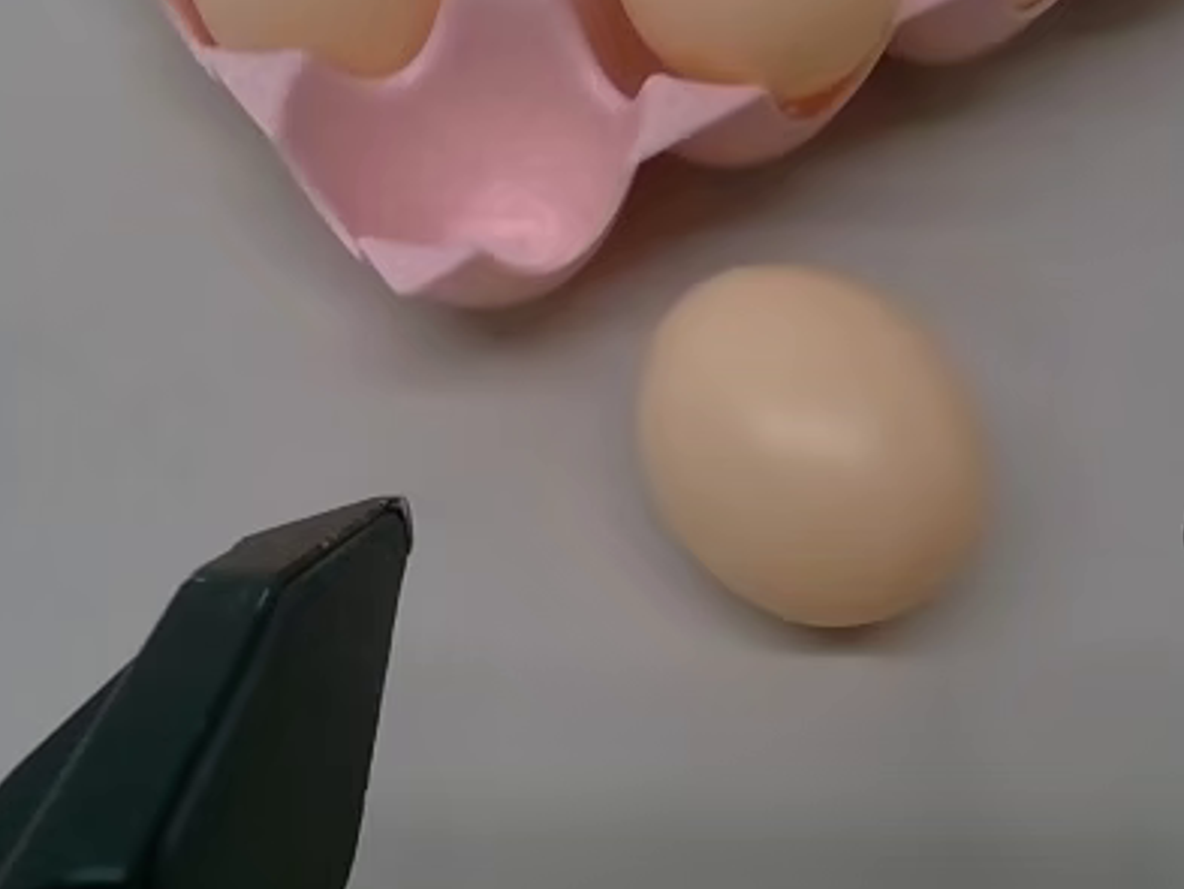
How wide does the hand have to open to take the egg seen at (814, 441)? (Unit: millimetres) -> about 40 mm
